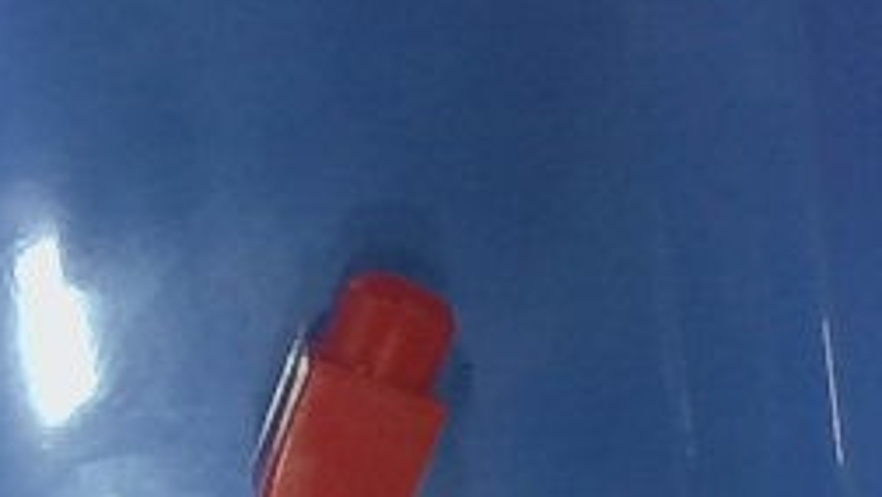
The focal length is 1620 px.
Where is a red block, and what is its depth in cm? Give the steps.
Position in the image: (358, 418)
Edge pixels: (284, 382), (436, 436)
Apparent size = sqrt((436 - 284)^2 + (436 - 382)^2) = 161 px
Actual size ≈ 3.4 cm
Distance = focal length * actual size / apparent size = 1620 * 3.4 / 161 = 34.2 cm
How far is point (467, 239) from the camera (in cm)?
36.4
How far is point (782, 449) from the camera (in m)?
0.376
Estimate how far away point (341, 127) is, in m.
0.358
